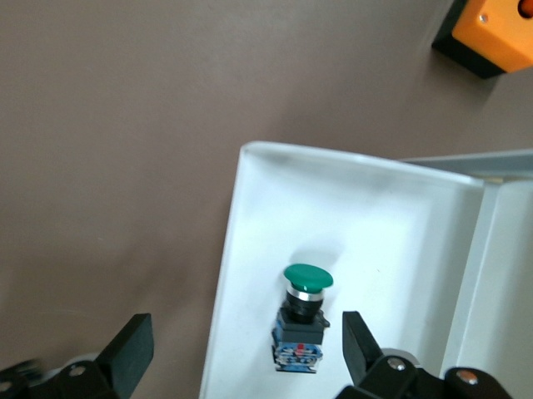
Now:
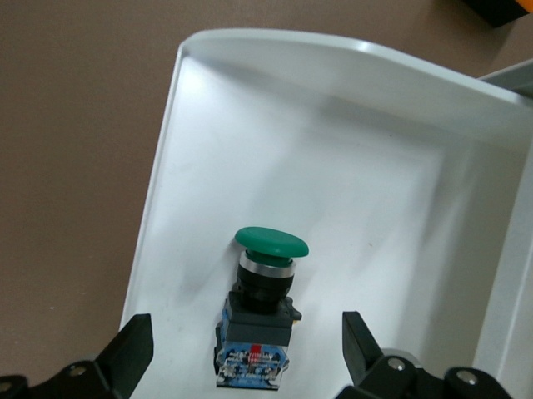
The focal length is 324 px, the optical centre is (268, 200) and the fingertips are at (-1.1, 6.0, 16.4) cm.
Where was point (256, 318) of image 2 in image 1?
[299, 326]
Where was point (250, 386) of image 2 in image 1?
[297, 371]
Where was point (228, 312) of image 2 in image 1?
[281, 322]
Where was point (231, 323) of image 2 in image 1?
[284, 330]
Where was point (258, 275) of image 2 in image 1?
[300, 299]
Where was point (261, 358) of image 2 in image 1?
[304, 352]
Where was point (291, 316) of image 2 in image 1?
[322, 324]
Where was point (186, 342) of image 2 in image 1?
[252, 341]
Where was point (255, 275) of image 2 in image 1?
[298, 299]
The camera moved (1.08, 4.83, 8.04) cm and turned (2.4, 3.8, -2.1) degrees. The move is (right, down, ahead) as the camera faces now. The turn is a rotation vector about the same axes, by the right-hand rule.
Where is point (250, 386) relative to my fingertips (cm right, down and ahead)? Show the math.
Match in image 1: (297, 371)
Lens distortion: small, but there's too little parallax to triangulate reliably
Depth by eye ≈ 16.6 cm
Right of the camera ≈ -0.9 cm
Down from the camera ≈ 9.7 cm
Offset = (right, down, depth) - fingertips = (-0.9, 9.7, 16.6) - (-1.1, 6.0, 16.4) = (0.2, 3.7, 0.2) cm
Is that point where the fingertips would close? no
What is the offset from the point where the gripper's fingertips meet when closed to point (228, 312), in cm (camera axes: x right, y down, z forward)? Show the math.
Match in image 1: (281, 322)
Lens distortion: small
With the camera's turn undone = (281, 322) rotated by (-2.4, -3.8, 2.1) degrees = (255, 338)
Shift in x = 255 - 228 = 27 px
Pixels from centre = 255 - 268 = -13 px
Depth = (focal length · move right - pixels from centre · move ahead) / shift = (324 · 1.08 - (-13) · 8.04) / 27 = (349.92 - (-104.52)) / 27 = 454.44 / 27 = 16.8 cm
Right of the camera = (x - centre x) · depth / focal length = (228 - 268) · 16.8 / 324 = -2.1 cm
Down from the camera = (y - centre y) · depth / focal length = (312 - 200) · 16.8 / 324 = 5.8 cm
Offset = (right, down, depth) - fingertips = (-2.1, 5.8, 16.8) - (-1.1, 6.0, 16.4) = (-1.0, -0.2, 0.4) cm
Is that point where the fingertips would close? maybe
